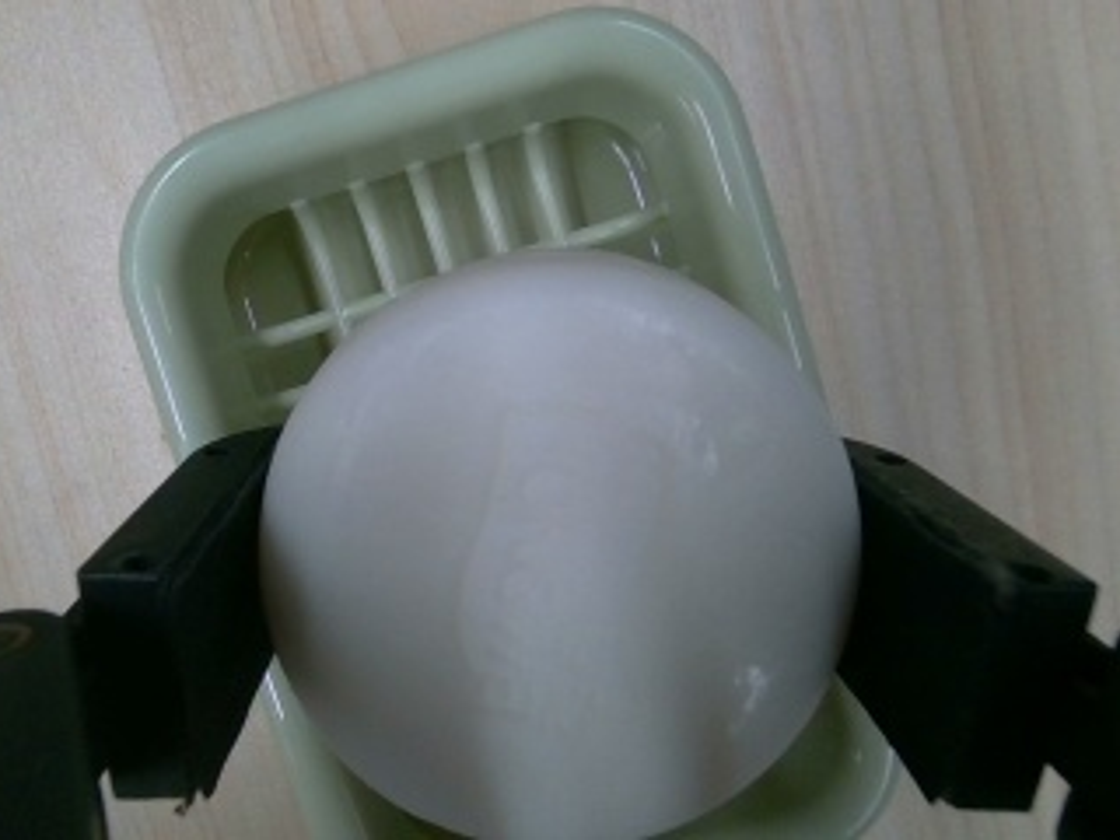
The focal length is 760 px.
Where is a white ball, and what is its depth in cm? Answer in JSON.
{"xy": [561, 526], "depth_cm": 6.9}
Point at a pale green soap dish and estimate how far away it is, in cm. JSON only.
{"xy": [551, 138], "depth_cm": 11.7}
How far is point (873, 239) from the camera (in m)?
0.130
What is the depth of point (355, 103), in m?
0.096
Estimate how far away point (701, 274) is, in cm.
10.4
